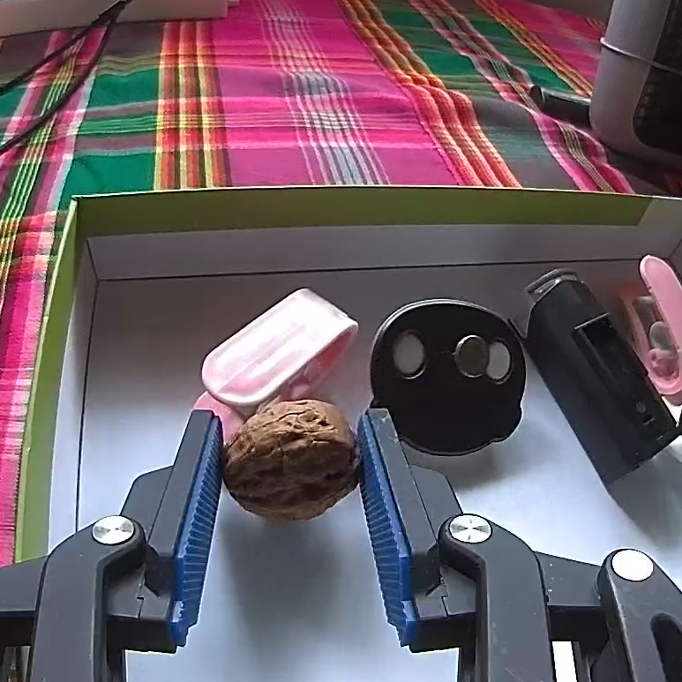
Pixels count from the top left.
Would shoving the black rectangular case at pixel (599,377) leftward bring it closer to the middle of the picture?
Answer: yes
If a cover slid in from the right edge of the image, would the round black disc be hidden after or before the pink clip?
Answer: before
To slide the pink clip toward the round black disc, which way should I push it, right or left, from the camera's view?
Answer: right
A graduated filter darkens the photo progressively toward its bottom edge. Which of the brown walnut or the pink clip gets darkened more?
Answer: the brown walnut
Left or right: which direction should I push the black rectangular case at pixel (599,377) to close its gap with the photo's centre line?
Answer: left
